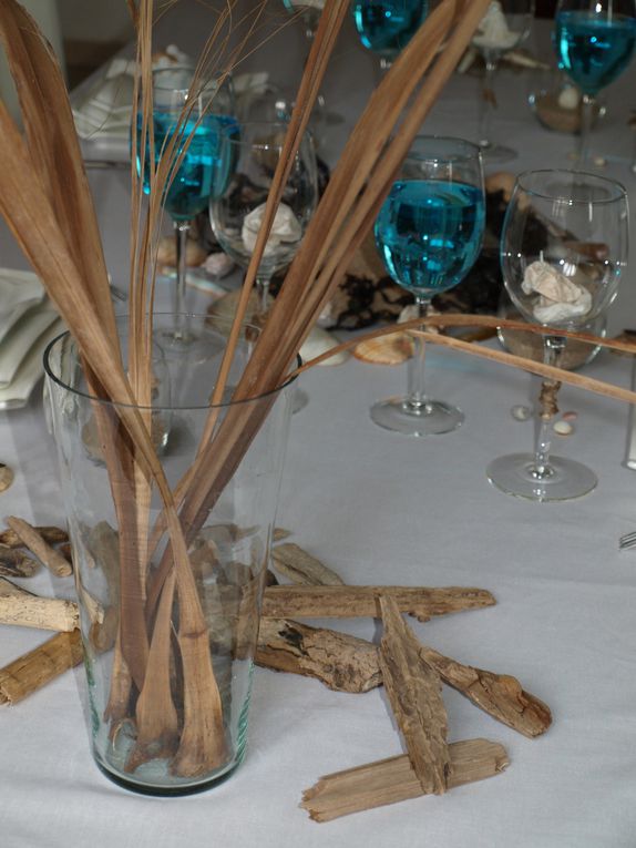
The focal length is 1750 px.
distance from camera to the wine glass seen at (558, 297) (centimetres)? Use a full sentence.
From where the picture was taken, the wine glass seen at (558, 297) is about 109.9 cm away.
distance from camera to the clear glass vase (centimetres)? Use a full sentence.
From where the picture was taken, the clear glass vase is about 82.0 cm away.
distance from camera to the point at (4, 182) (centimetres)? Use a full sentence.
From where the picture was taken, the point at (4, 182) is about 71.7 cm away.
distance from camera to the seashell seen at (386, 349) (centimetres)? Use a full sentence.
From where the picture was taken, the seashell seen at (386, 349) is about 132.0 cm away.
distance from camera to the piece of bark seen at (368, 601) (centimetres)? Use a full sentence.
From where the picture was taken, the piece of bark seen at (368, 601) is about 97.6 cm away.
